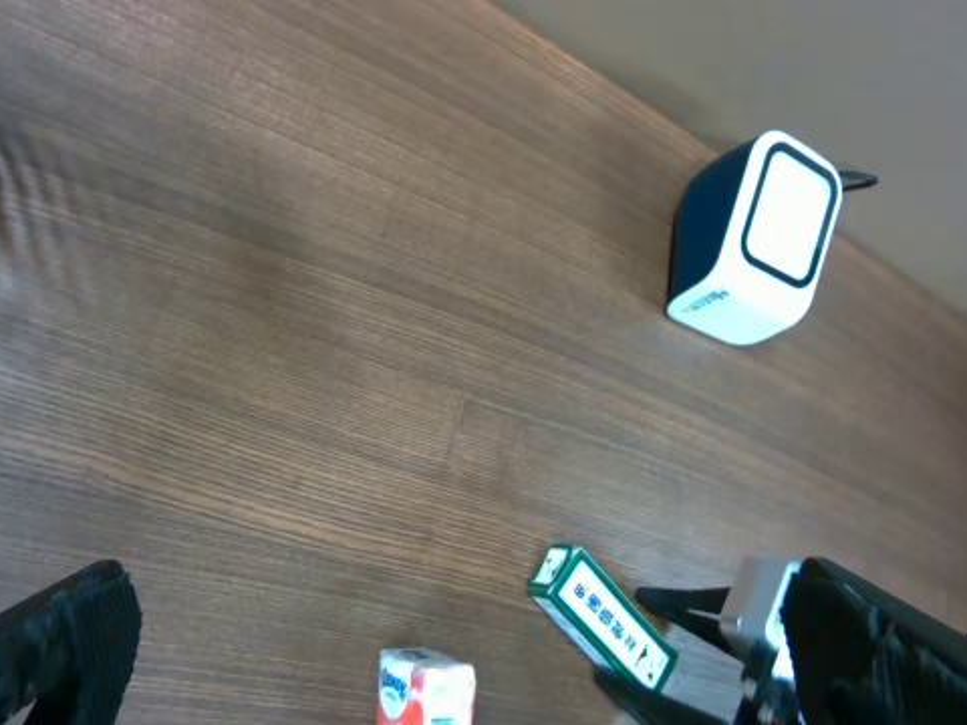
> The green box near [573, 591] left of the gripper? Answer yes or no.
No
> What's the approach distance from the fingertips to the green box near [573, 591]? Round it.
20 centimeters
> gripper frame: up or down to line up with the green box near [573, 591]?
Down
